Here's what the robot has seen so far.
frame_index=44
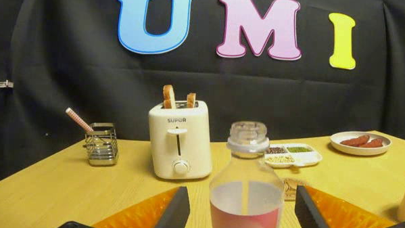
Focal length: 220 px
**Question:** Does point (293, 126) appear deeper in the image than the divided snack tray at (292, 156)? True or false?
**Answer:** true

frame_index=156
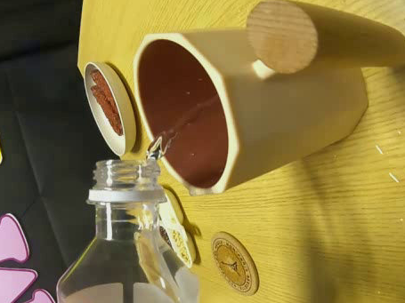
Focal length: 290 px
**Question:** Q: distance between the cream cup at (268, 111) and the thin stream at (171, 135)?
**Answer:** 5.6 centimeters

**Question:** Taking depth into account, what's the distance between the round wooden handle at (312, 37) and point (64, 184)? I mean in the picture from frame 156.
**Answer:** 78.5 centimeters

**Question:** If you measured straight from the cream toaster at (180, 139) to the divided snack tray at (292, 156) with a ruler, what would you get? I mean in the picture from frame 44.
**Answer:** 30.8 centimeters

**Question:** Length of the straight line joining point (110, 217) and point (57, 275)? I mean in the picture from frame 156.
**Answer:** 69.0 centimeters

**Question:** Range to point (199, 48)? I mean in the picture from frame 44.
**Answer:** 76.5 centimeters

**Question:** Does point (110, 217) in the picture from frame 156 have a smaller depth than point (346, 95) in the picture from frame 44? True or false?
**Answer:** true

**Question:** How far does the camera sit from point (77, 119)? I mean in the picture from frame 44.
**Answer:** 44.8 centimeters

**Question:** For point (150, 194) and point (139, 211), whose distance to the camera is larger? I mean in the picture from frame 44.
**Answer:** point (150, 194)

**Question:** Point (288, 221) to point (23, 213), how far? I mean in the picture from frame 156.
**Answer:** 69.3 centimeters

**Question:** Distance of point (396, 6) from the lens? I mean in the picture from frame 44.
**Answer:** 78.5 centimeters

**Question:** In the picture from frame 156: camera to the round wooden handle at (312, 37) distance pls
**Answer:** 4.5 centimeters

